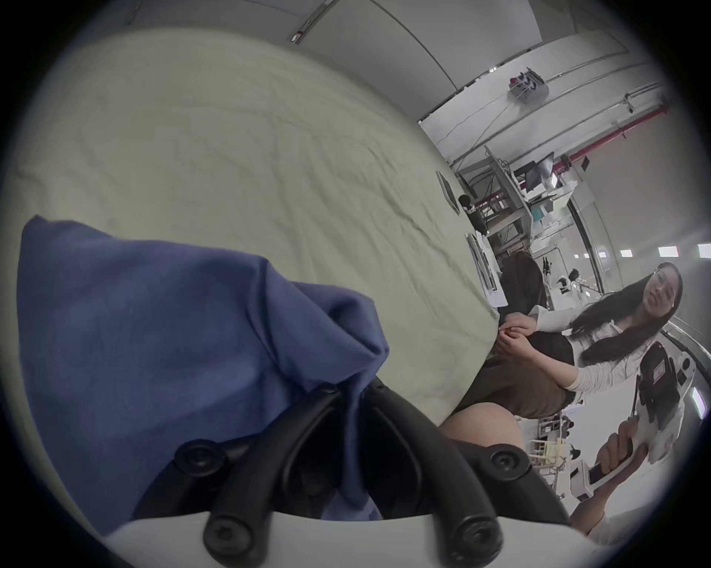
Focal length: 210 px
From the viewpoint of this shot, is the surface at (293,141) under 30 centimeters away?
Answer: Yes
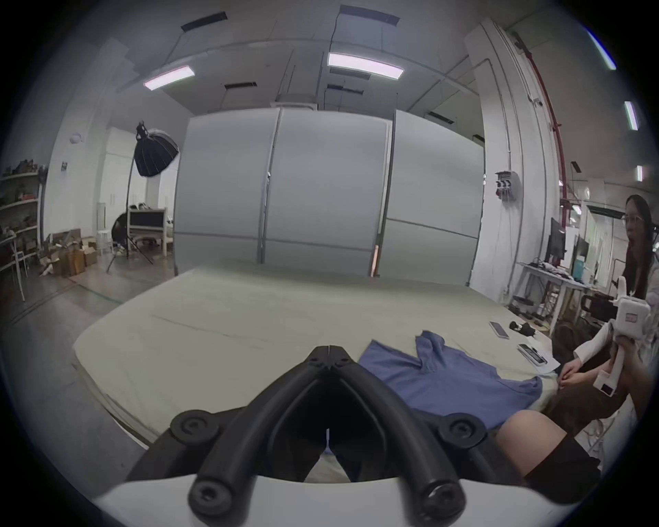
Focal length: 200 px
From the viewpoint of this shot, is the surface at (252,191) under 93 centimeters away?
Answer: No
